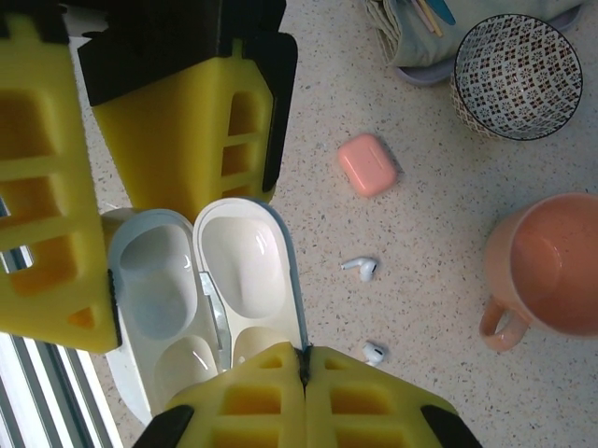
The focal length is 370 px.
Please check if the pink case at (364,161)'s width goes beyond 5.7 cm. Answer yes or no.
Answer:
No
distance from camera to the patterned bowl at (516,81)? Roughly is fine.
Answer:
37 cm
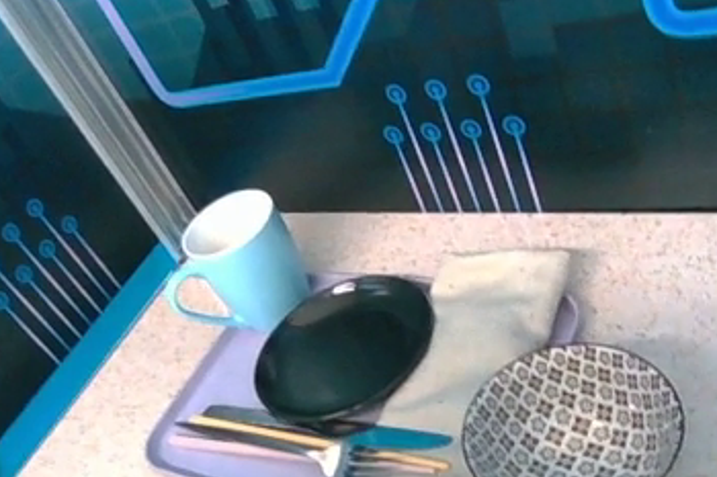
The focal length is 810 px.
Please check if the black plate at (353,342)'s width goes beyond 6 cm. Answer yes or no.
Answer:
Yes
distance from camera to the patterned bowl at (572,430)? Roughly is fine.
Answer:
49 cm
